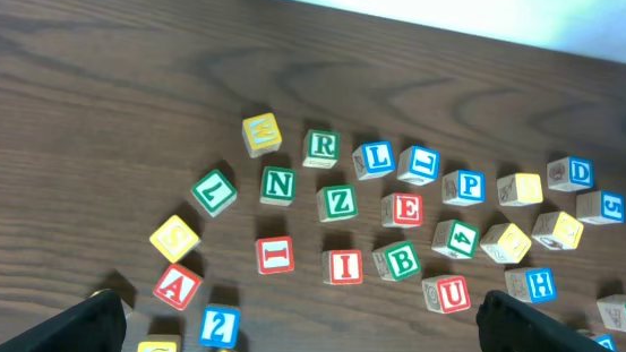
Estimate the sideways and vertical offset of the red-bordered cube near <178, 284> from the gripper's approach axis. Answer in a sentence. The gripper should go 99 millimetres to the left and 138 millimetres down.
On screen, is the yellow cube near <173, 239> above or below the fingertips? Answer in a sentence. In the 2D image, the yellow cube near <173, 239> is above the fingertips.
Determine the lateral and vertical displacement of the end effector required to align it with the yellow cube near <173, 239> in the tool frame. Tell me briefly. Shift 105 millimetres to the left and 108 millimetres down.
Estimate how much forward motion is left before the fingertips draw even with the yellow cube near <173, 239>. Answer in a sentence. Depth-wise, along the approach, the yellow cube near <173, 239> lies in front of the fingers by 188 millimetres.
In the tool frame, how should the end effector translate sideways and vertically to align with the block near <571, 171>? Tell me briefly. Go 300 millimetres to the right and 93 millimetres down.
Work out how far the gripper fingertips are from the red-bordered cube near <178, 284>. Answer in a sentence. The separation between the fingertips and the red-bordered cube near <178, 284> measures 237 millimetres.
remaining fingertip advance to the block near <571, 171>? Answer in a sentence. The gripper's remaining advance to be level with the block near <571, 171> is 295 millimetres.
